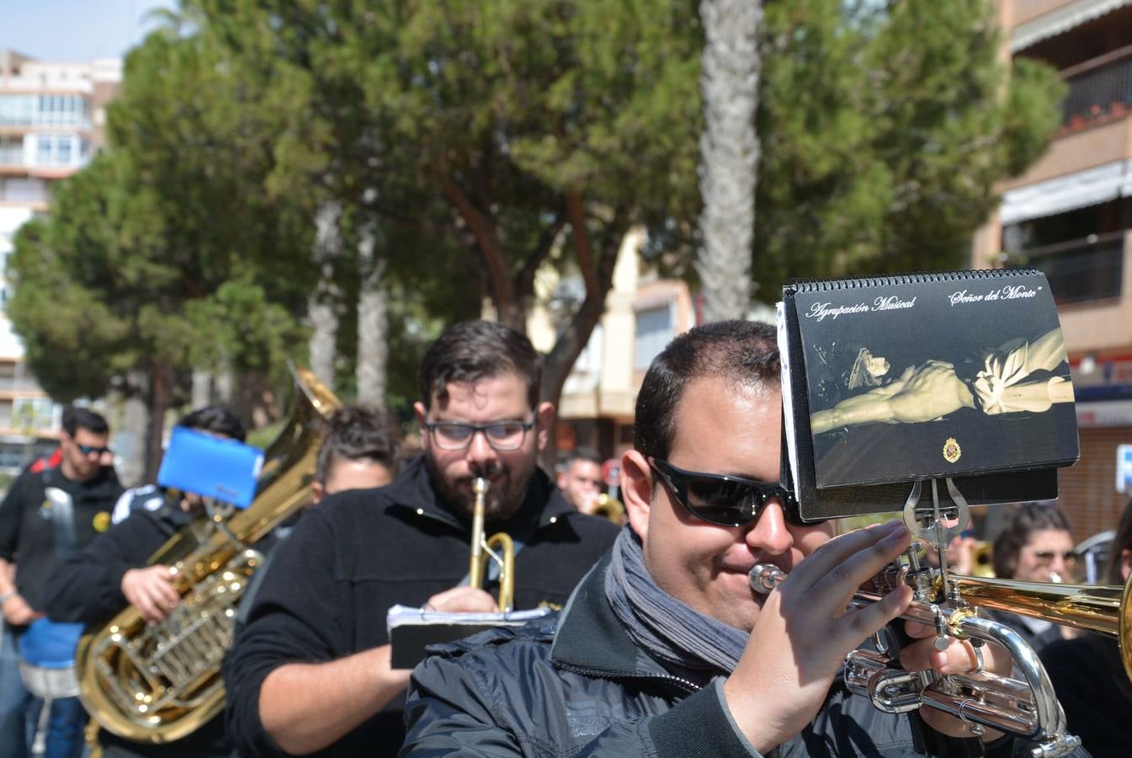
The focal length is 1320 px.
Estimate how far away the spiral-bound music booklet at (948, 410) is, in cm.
148.4
